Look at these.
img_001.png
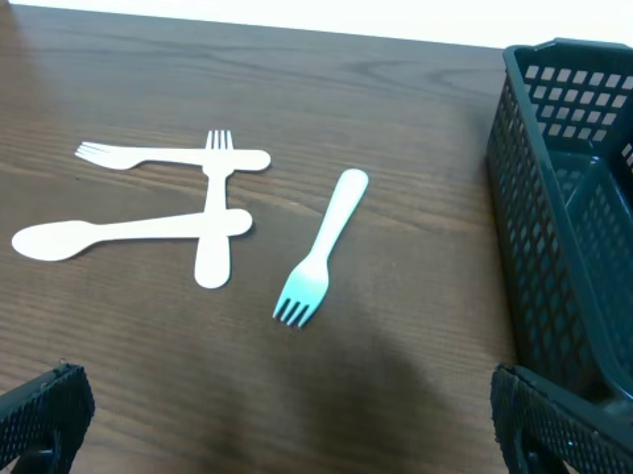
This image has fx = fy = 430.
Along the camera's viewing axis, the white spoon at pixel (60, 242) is 0.275 m out.
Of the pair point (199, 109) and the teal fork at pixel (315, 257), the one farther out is point (199, 109).
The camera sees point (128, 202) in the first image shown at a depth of 0.318 m.
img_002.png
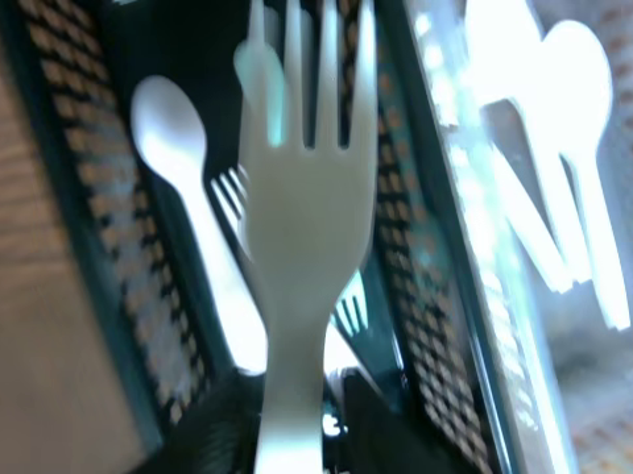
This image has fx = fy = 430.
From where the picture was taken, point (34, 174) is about 0.208 m away.
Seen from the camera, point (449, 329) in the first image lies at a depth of 0.261 m.
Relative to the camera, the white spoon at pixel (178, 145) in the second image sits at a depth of 0.198 m.
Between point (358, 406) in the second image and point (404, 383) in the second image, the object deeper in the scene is point (404, 383) in the second image.
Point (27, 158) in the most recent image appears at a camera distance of 0.207 m.
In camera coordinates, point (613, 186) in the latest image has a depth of 0.239 m.
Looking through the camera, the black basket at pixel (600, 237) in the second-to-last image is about 0.320 m away.
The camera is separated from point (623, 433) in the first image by 0.070 m.
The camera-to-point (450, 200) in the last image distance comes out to 0.146 m.
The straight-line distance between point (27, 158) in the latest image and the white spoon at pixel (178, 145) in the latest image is 0.083 m.
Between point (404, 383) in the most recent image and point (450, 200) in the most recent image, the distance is 0.130 m.
